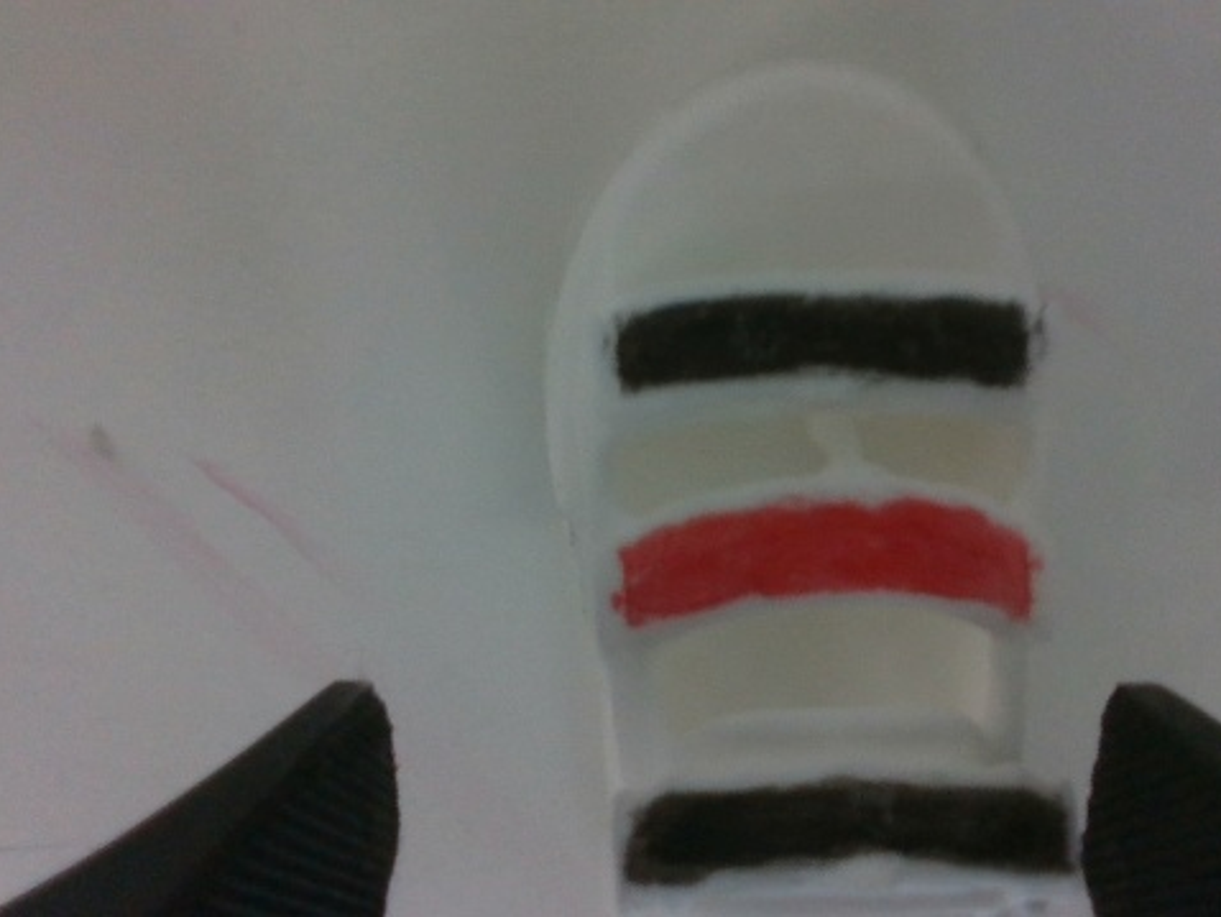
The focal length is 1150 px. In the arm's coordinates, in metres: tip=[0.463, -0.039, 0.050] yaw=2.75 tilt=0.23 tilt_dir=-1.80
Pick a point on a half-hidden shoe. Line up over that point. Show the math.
Half-hidden shoe: at (800, 484)
Going straight down, the gripper lands at: (748, 743)
Gap right in the picture ~ 0.005 m
Gap up in the picture ~ 0.028 m
Picture right, in the arm's axes = (cos(yaw), sin(yaw)) = (cos(2.75), sin(2.75)) = (-0.924, 0.382)
Picture up, in the arm's axes = (-sin(yaw), cos(yaw)) = (-0.382, -0.924)
Move = gap right * picture right + gap up * picture up = 0.005 * (-0.924, 0.382) + 0.028 * (-0.382, -0.924) = (-0.015, -0.024) m
New position = tip + move = (0.463, -0.039) + (-0.015, -0.024) = (0.448, -0.063) m
Length of the move = sqrt((-0.015)**2 + (-0.024)**2) = 0.028 m
Lined up to begin with (within 0.02 m)? 0.028 >= 0.02, so no
